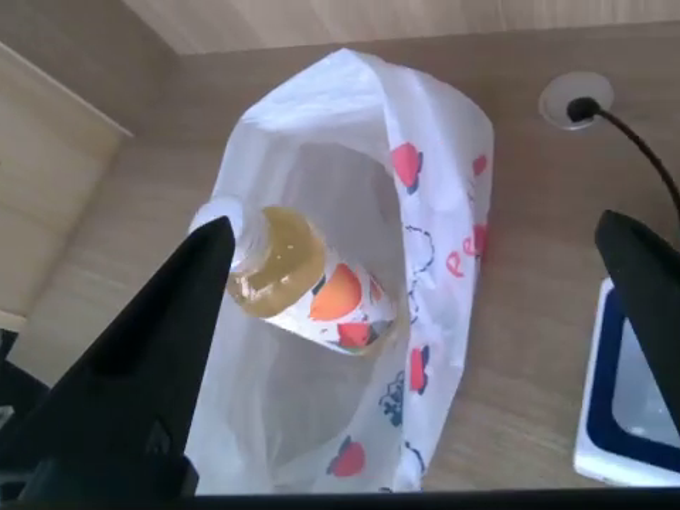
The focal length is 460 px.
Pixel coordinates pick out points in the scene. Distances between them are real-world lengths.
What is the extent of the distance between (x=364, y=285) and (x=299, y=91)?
0.145m

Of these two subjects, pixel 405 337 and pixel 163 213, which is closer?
pixel 405 337

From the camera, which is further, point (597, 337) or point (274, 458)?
point (274, 458)

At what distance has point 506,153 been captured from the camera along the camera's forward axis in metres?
0.386

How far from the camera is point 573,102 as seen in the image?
0.374 m

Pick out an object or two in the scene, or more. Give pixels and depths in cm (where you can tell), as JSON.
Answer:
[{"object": "bag", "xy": [420, 184], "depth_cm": 28.4}, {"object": "bottle", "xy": [285, 276], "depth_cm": 25.9}, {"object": "scanner", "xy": [662, 411]}]

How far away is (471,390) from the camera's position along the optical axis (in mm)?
324

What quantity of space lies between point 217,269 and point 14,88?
0.616 meters

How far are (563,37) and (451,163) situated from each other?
9.11 inches

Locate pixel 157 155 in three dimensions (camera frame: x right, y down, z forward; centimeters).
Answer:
(-24.0, -13.3, 63.2)

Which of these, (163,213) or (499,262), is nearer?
(499,262)

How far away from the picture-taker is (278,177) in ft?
1.225

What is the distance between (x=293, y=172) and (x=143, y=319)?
308mm

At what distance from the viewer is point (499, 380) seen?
317 mm

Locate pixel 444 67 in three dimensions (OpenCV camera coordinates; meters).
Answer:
(0.105, -0.189, 0.457)

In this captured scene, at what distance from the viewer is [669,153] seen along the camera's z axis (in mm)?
320

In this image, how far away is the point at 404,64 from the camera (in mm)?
485

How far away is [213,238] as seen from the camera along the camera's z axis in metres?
0.116
